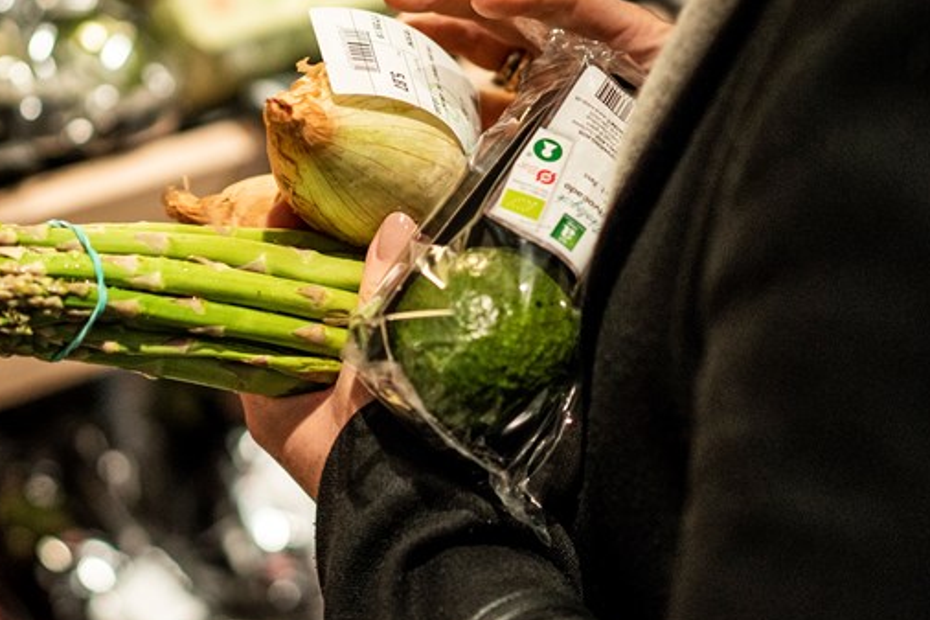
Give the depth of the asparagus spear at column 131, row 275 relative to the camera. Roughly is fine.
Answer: approximately 913 mm
